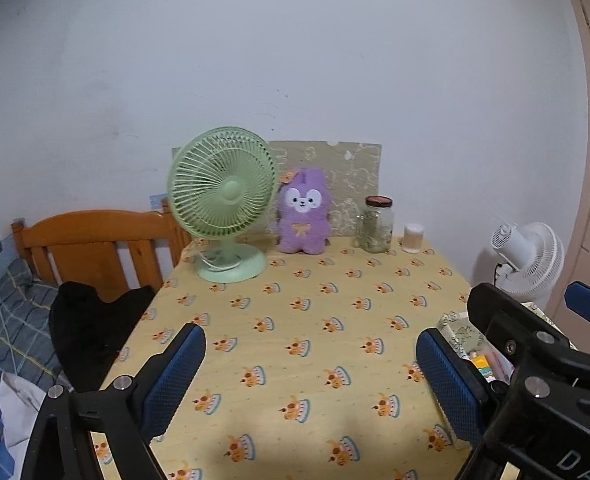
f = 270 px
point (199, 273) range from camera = 60.9 cm
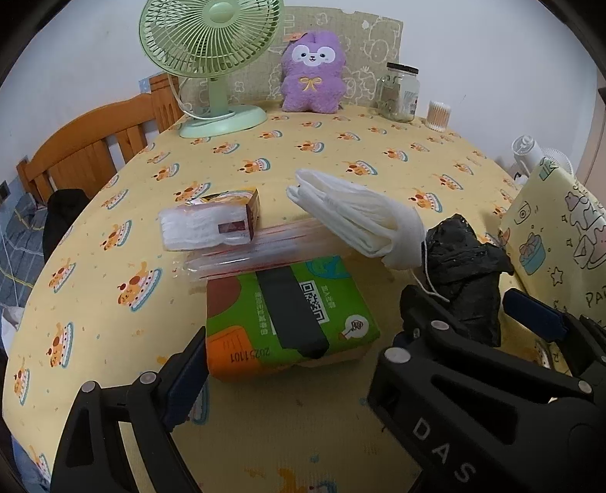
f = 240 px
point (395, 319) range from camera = 12.3 cm
